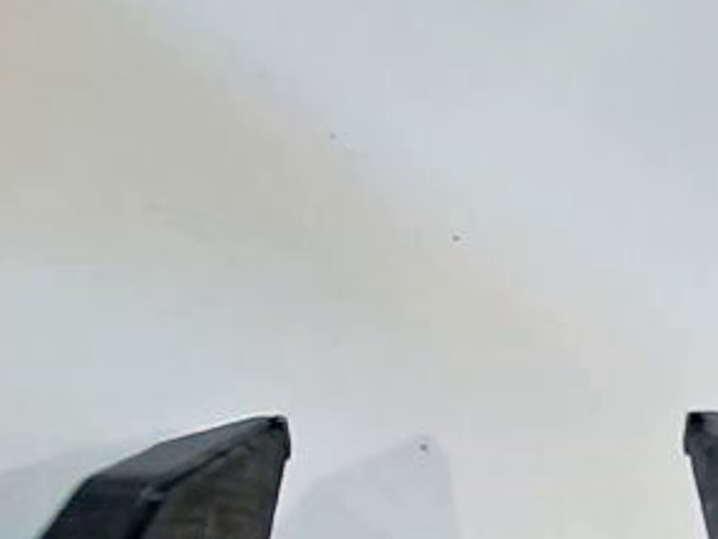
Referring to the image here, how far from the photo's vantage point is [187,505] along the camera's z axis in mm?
76

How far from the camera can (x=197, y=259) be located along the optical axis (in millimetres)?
136

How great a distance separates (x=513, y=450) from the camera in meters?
0.13

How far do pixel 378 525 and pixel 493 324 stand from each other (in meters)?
0.05

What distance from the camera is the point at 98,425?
0.380 feet

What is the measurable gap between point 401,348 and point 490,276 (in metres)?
0.03

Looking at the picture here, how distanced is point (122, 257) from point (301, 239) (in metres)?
0.03

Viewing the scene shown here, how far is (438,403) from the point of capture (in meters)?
0.13

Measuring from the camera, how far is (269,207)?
0.479 ft

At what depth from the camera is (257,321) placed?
13.3 centimetres

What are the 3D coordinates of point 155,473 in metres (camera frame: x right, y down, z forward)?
(-0.019, 0.020, 0.076)

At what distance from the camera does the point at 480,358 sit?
14.2cm

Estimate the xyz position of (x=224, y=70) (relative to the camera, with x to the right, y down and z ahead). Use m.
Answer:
(-0.024, -0.037, 0.160)

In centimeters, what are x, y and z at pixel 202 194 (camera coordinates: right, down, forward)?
(-2.6, -1.2, 14.3)

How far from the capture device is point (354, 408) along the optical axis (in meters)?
0.13

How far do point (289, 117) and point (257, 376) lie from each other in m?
0.06
